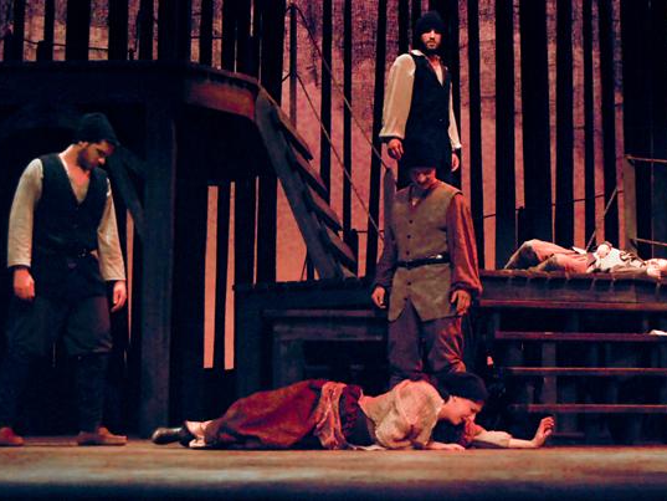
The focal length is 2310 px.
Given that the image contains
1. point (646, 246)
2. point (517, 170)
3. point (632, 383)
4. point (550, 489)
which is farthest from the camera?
point (517, 170)

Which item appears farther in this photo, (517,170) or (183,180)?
(517,170)

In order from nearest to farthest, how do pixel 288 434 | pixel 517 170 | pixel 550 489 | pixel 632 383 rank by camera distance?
pixel 550 489
pixel 288 434
pixel 632 383
pixel 517 170

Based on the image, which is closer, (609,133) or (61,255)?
(61,255)

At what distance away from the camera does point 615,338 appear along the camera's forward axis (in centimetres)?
1442

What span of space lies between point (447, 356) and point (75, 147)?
2474mm

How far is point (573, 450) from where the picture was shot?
1266 centimetres

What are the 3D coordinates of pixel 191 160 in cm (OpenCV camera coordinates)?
(-109, -69, 1779)

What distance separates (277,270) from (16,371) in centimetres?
1431

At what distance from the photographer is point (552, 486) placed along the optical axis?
27.2 ft

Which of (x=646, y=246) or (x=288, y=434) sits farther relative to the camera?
(x=646, y=246)

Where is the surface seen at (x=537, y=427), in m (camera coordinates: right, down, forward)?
(1.26, 1.09, 14.27)

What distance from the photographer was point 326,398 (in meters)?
12.9

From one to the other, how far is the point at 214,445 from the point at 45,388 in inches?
155

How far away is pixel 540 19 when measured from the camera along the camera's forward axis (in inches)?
767

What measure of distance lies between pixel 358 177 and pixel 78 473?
18.4m

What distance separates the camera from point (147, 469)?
31.7 feet

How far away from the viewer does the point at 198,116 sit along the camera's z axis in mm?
16150

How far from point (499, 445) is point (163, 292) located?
275 centimetres

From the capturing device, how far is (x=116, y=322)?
1770cm

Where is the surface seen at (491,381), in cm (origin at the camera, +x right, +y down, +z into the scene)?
(102, 85, 1499)

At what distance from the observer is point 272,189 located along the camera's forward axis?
69.0ft

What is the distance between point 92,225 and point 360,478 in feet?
16.7
